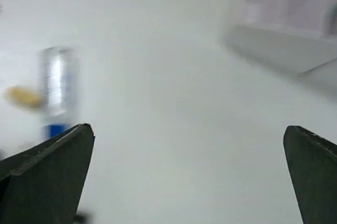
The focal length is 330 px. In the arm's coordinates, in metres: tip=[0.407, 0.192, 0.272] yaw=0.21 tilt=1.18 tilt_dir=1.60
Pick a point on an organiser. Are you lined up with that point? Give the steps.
Organiser: pixel (321, 29)
Where the gripper would land if lowered vertically: (104, 164)
Offset right in the picture ≈ 0.240 m
Offset up in the picture ≈ 0.162 m
Picture right, in the arm's axes = (cos(yaw), sin(yaw)) = (cos(0.21), sin(0.21)) = (0.978, 0.208)
Picture up, in the arm's axes = (-sin(yaw), cos(yaw)) = (-0.208, 0.978)
Move = offset right · picture right + offset up · picture up = 0.240 · (0.978, 0.208) + 0.162 · (-0.208, 0.978) = (0.201, 0.208) m
Goal = tip + move = (0.407, 0.192) + (0.201, 0.208) = (0.608, 0.400) m
Length of the move = √(0.201² + 0.208²) = 0.289 m
Lined up (within 0.02 m)? 0.289 ≥ 0.02, so no
